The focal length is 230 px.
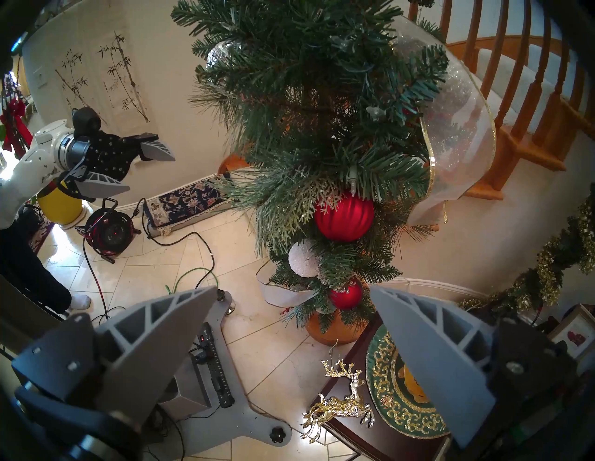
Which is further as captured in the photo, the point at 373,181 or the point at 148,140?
the point at 148,140

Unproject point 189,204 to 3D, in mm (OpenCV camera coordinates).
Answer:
(-755, -172, 1599)

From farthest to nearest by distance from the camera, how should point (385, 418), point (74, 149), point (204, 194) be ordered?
point (204, 194) > point (385, 418) > point (74, 149)

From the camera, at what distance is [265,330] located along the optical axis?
1130mm

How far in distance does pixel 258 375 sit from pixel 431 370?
113.9 centimetres

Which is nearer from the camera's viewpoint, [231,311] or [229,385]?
[229,385]

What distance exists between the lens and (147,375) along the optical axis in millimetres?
59

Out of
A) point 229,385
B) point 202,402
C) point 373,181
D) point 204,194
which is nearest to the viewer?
point 373,181

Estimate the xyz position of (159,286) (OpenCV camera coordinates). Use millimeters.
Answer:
(-812, 353, 1306)

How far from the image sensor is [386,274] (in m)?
0.479

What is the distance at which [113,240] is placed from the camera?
1.375m

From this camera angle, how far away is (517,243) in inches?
30.00

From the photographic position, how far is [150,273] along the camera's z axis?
4.483ft

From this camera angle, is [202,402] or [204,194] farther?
[204,194]

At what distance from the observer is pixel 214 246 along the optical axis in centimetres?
150.9

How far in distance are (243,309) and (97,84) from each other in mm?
1509

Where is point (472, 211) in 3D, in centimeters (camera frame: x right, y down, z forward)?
(66.8, -6.3, 77.1)

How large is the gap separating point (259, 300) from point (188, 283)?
455 mm

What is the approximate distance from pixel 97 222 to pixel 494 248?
2095 mm

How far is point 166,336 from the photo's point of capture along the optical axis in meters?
0.070

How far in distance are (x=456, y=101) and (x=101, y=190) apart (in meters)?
0.378

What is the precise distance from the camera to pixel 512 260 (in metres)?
0.817

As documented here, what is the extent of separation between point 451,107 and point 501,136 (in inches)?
28.70
